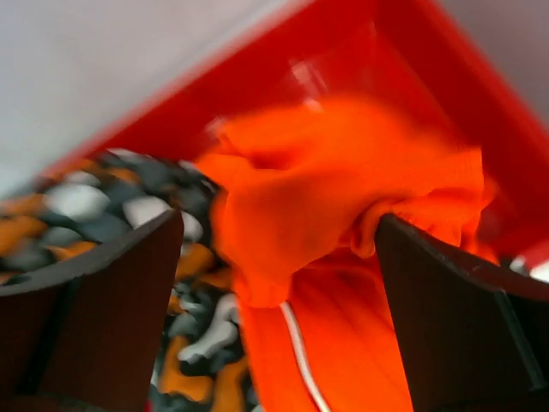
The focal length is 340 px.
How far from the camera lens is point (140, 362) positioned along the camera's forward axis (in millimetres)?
100

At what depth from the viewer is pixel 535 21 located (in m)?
0.259

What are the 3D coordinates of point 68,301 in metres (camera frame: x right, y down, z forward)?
(-0.043, 0.023, 0.066)

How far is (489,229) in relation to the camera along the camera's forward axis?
255 mm

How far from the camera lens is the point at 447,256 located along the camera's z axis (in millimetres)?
88

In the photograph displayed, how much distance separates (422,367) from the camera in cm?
9.8

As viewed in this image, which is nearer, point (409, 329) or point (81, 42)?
point (409, 329)

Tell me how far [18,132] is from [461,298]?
44.5 centimetres

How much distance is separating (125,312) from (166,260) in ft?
0.100

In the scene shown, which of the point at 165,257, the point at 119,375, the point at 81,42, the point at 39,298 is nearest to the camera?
the point at 39,298

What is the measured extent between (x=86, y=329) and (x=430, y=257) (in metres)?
0.088

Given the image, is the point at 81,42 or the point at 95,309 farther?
the point at 81,42

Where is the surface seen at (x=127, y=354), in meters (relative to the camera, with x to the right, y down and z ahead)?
(-0.044, 0.048, 0.092)

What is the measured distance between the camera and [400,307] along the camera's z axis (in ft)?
0.379

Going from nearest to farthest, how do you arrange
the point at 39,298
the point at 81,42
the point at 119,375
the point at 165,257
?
the point at 39,298 → the point at 119,375 → the point at 165,257 → the point at 81,42

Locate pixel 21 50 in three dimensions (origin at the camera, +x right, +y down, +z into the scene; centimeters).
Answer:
(-24.5, -12.7, 31.4)

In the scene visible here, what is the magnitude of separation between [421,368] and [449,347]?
0.023m

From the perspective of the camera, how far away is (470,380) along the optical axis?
7.4 centimetres

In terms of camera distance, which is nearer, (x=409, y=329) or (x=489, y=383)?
(x=489, y=383)

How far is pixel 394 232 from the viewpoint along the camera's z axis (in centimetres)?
12.2

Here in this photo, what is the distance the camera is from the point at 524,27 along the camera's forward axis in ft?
0.877

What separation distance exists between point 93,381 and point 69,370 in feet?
0.043

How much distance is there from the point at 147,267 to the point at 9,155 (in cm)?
38.6
